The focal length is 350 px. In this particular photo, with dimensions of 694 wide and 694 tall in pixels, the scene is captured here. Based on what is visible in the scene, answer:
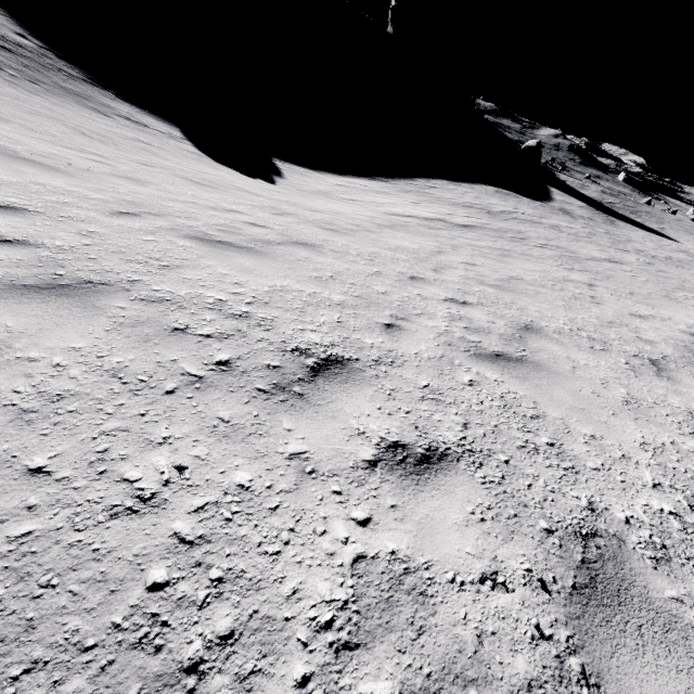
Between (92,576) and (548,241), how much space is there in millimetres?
21388

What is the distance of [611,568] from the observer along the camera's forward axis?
6.57 feet

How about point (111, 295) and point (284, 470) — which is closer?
point (284, 470)

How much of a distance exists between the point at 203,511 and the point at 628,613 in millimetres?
2224

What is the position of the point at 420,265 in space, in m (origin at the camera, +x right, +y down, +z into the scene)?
(1.65, -1.84, 7.81)

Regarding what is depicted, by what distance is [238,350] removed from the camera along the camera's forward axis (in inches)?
108

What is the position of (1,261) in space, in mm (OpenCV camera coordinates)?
(-2825, -696, 2838)

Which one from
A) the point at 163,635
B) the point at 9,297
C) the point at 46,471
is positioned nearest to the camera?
the point at 163,635

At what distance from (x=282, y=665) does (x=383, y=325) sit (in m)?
3.20

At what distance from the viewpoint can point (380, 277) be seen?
19.5 ft

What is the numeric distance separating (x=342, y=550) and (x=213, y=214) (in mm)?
6499

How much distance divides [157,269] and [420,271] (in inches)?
201

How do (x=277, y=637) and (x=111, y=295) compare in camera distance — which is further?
(x=111, y=295)

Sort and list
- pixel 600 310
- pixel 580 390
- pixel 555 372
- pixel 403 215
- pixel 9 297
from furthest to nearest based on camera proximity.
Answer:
pixel 403 215
pixel 600 310
pixel 555 372
pixel 580 390
pixel 9 297

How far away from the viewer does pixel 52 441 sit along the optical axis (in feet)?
5.51

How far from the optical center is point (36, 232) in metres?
3.53

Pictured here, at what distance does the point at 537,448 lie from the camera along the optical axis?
2.81 metres

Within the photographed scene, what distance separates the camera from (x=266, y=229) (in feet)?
21.9

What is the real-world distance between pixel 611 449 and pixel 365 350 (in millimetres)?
2358

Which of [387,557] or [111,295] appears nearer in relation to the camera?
[387,557]

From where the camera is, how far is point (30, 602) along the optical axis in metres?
1.20

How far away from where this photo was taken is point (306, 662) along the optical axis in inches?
50.5

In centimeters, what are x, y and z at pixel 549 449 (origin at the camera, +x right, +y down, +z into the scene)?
(166, 84, 284)
